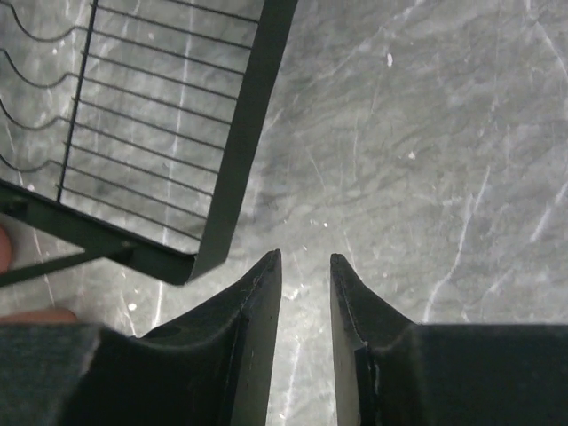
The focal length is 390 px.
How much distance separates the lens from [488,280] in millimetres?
255

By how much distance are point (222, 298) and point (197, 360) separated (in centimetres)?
4.6

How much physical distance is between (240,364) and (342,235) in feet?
0.702

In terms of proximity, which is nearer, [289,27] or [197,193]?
[289,27]

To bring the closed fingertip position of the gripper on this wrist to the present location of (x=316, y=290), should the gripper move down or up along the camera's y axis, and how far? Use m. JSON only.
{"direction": "down", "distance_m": 0.041}

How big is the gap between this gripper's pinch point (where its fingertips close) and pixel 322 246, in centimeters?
14.2

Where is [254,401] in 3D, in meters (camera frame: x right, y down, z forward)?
(-0.007, 0.045, 0.093)

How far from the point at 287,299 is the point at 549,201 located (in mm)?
199

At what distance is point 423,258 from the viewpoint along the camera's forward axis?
0.267m

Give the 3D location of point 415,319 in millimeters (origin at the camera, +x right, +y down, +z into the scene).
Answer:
(97, 78, 274)

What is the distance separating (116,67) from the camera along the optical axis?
0.326m

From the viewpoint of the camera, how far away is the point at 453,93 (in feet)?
0.816

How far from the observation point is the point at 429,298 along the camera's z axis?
269 mm

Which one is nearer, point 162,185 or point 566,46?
point 566,46

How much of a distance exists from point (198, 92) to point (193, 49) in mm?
33

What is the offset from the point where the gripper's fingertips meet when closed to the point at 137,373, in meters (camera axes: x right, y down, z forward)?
(-0.024, -0.001, -0.107)

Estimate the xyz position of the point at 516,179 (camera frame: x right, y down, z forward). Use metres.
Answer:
(0.155, -0.022, 0.242)

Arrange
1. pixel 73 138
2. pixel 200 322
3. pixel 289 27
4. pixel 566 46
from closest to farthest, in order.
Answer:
pixel 200 322 < pixel 566 46 < pixel 289 27 < pixel 73 138

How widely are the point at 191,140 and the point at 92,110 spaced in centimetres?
9.6

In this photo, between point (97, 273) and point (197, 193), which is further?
point (97, 273)

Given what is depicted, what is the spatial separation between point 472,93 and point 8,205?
0.339m

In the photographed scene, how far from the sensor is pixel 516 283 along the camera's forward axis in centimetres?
25.0

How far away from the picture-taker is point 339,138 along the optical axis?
276 mm

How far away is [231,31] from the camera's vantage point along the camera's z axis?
0.960 feet

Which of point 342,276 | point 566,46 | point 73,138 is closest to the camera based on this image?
point 342,276

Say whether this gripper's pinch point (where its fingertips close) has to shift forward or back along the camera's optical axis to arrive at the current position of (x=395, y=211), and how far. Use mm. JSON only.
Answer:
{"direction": "forward", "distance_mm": 120}

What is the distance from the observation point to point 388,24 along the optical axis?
0.842 feet
